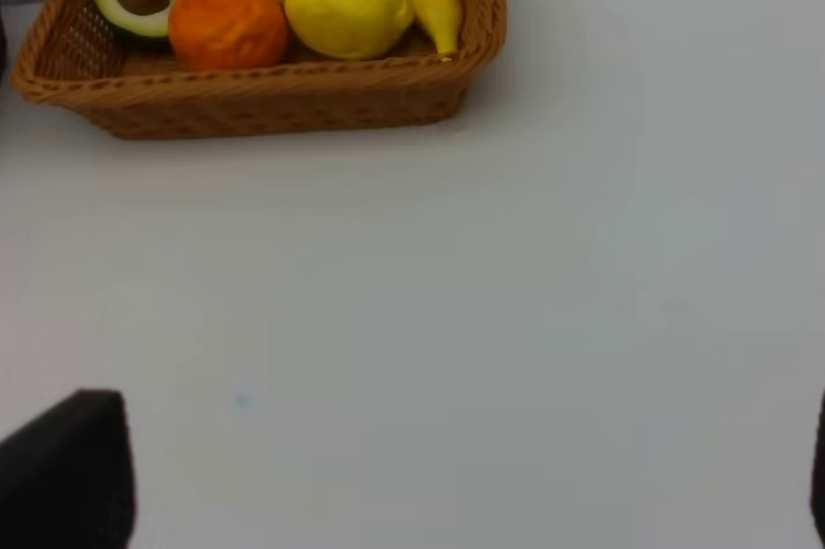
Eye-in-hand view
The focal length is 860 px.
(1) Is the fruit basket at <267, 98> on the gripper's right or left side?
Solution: left
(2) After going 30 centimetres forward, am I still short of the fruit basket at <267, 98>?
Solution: yep
